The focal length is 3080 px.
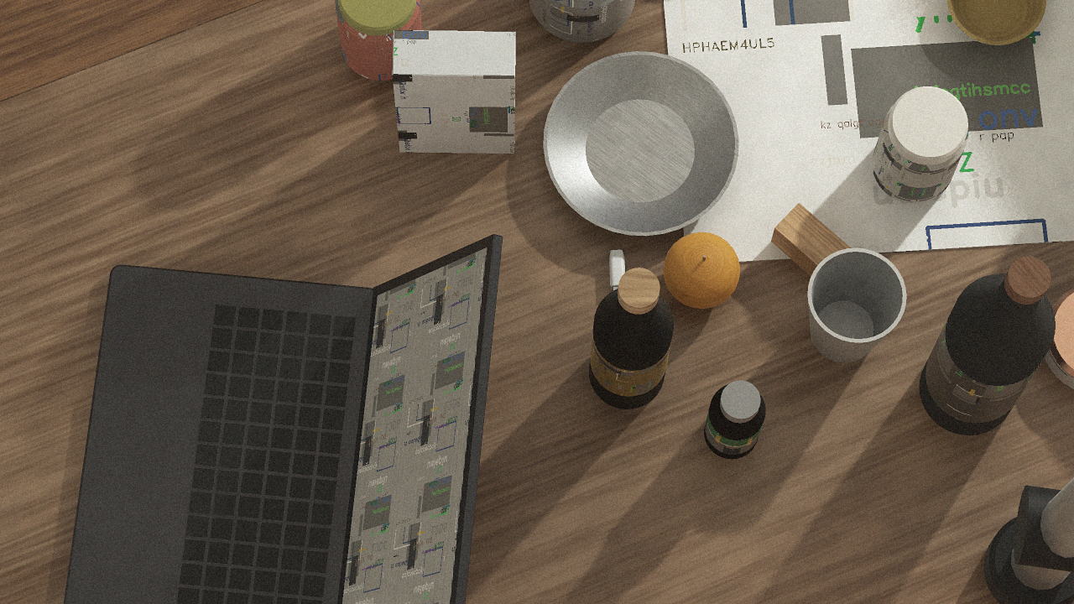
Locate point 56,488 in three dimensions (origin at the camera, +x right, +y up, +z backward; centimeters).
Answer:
(-37.5, -14.6, -240.2)

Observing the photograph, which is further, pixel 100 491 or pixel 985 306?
pixel 100 491

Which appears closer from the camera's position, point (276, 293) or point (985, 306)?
point (985, 306)

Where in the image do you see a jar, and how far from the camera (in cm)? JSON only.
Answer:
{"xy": [920, 144], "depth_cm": 237.7}

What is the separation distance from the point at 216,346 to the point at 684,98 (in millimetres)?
426

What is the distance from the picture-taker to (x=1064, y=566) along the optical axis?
7.352 ft

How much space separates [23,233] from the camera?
2462 mm

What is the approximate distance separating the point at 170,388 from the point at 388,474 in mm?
199

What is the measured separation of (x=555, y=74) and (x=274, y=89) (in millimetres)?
229

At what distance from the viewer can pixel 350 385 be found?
2416 mm

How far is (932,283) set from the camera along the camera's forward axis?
2.457 metres

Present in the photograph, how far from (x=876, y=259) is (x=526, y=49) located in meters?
0.352

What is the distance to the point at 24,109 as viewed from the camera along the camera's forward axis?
98.10 inches

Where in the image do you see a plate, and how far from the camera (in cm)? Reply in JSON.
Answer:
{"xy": [641, 143], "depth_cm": 248.2}

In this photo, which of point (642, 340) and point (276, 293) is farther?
point (276, 293)

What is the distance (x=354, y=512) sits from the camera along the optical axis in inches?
93.51

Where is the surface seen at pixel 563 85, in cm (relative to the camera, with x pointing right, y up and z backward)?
(2.1, 17.6, -250.2)

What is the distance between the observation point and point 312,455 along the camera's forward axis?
2.399 m

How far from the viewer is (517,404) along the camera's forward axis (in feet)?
7.957
